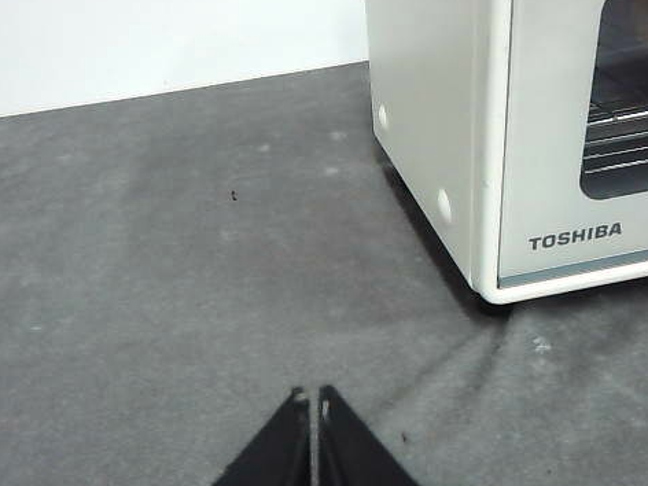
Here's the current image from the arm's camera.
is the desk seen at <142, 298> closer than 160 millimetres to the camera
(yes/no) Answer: no
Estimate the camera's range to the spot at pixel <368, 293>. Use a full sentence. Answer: Along the camera's viewing axis, the spot at pixel <368, 293> is 342 millimetres out.
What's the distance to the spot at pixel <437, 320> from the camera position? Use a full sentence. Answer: From the viewpoint of this photo, the spot at pixel <437, 320> is 316 millimetres away.
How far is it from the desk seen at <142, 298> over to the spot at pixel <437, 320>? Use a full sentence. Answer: The 3D distance between the desk seen at <142, 298> and the spot at pixel <437, 320> comes to 169 millimetres.
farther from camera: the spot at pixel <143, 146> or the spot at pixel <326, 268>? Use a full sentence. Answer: Of the spot at pixel <143, 146> and the spot at pixel <326, 268>, the camera is farther from the spot at pixel <143, 146>.
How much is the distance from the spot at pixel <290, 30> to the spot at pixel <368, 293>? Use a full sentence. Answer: Taking depth into account, the spot at pixel <290, 30> and the spot at pixel <368, 293> are 418 millimetres apart.
